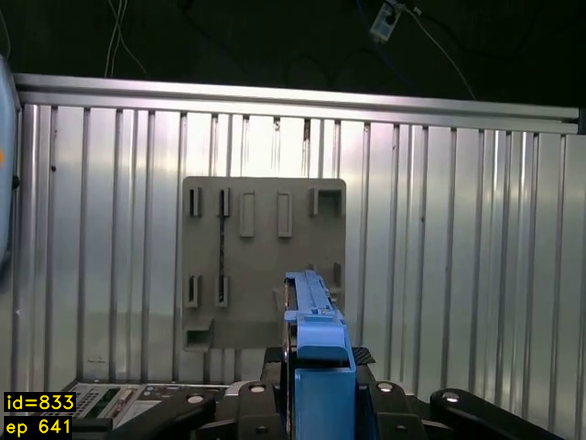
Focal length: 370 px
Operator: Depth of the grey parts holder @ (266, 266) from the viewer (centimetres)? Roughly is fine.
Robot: 46
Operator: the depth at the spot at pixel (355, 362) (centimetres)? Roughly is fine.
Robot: 14
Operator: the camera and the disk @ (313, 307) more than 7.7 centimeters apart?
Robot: Yes.
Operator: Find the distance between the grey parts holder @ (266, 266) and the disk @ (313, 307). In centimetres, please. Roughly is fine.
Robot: 30
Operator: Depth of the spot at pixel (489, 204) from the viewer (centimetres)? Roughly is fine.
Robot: 50
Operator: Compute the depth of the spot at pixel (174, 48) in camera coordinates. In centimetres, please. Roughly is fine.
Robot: 128
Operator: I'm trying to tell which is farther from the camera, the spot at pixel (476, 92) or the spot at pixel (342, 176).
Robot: spot at pixel (476, 92)
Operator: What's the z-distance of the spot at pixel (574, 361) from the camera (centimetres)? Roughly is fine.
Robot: 51
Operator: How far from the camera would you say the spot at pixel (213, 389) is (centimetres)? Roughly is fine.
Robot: 46
